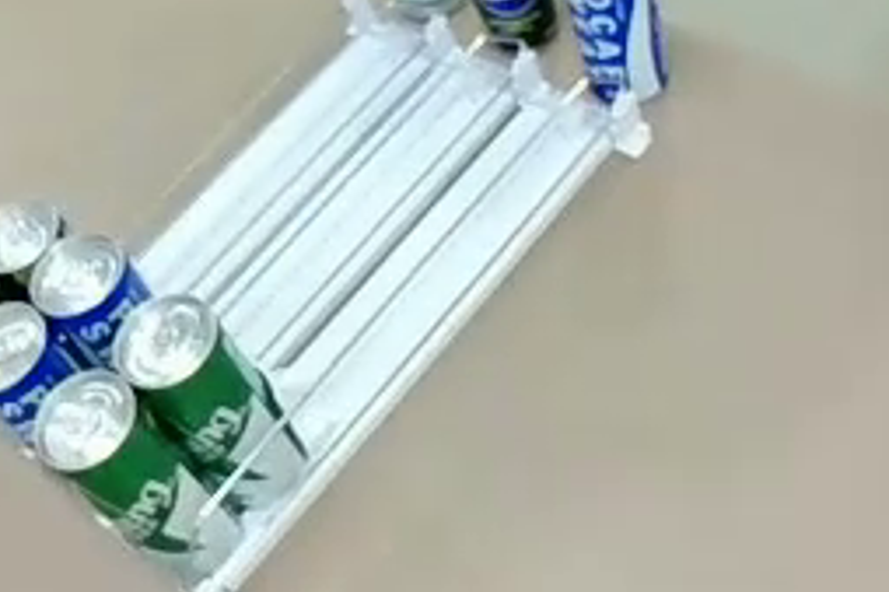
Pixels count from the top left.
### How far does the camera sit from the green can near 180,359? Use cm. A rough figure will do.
It's 57 centimeters away.

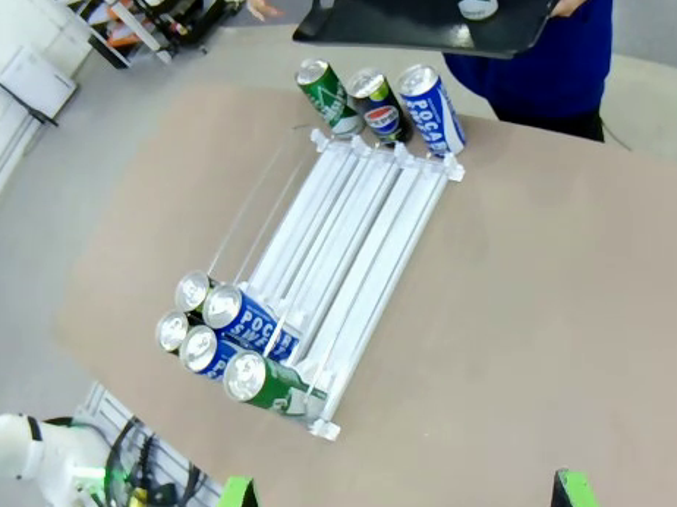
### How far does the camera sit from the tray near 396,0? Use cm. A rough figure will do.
It's 71 centimeters away.

